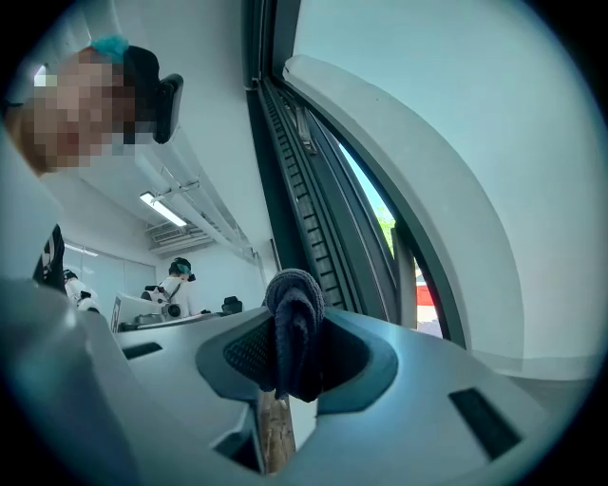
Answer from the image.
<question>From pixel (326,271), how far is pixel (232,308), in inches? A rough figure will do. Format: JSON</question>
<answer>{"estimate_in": 143}</answer>
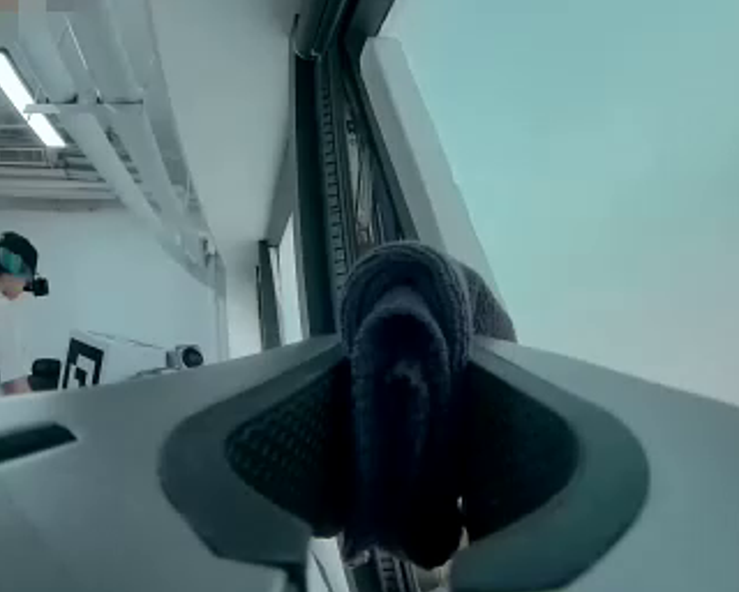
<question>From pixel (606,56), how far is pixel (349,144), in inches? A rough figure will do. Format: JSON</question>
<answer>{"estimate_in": 12}</answer>
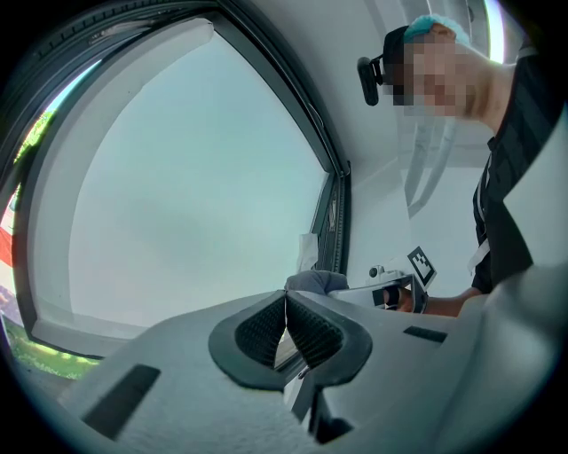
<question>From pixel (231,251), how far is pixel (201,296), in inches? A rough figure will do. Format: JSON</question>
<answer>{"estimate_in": 5}</answer>
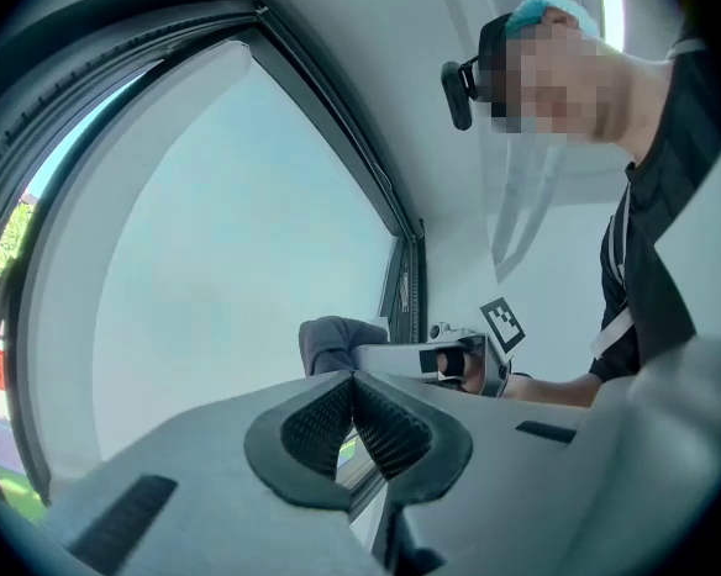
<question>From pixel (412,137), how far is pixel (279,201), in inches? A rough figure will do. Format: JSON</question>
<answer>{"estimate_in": 16}</answer>
